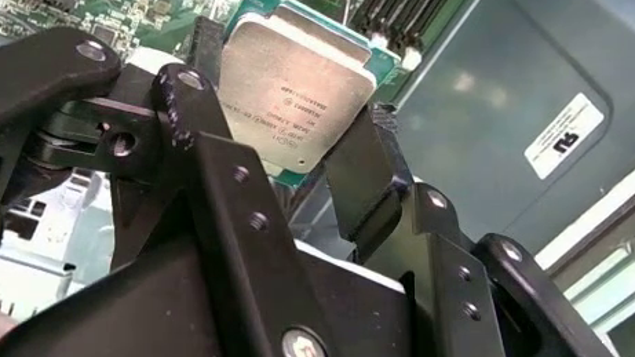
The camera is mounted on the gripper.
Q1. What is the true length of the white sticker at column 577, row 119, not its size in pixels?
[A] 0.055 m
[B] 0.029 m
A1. [B] 0.029 m

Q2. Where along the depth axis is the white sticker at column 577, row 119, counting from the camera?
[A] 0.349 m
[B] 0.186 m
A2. [B] 0.186 m

